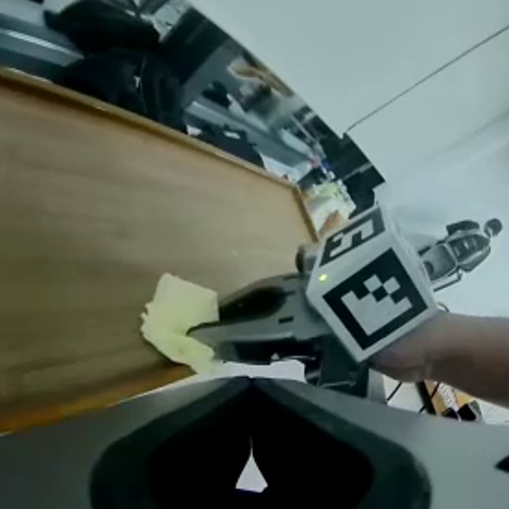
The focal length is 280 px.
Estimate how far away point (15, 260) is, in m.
0.168
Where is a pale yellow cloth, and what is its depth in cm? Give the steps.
Location: (177, 307)
Opposite edges: (170, 359), (205, 288)
Size in pixels = sqrt((205 - 170)^2 + (359 - 288)^2) = 79 px
True size ≈ 7.0 cm
Depth = focal length * true size / size in pixels = 280 * 7.0 / 79 = 24.8 cm
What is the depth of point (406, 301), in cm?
15.6
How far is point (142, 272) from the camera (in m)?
0.251
